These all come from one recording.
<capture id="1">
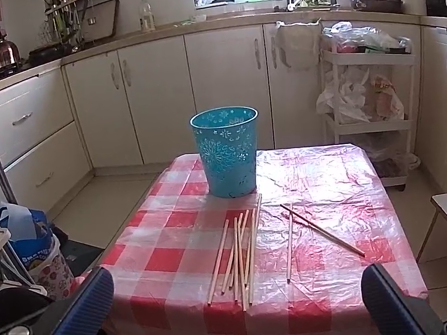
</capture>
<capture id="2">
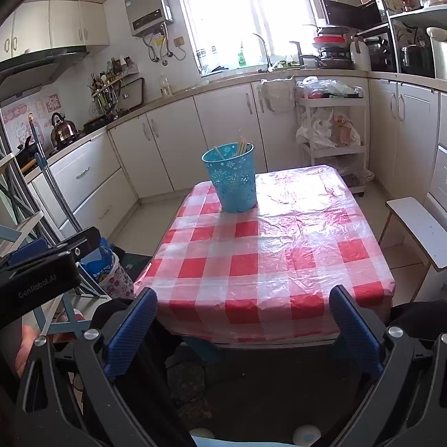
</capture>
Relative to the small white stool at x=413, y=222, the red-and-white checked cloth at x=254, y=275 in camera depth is closer.
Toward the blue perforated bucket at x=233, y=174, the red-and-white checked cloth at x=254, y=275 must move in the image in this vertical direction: up.
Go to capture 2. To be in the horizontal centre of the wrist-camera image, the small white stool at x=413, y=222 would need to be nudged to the left.
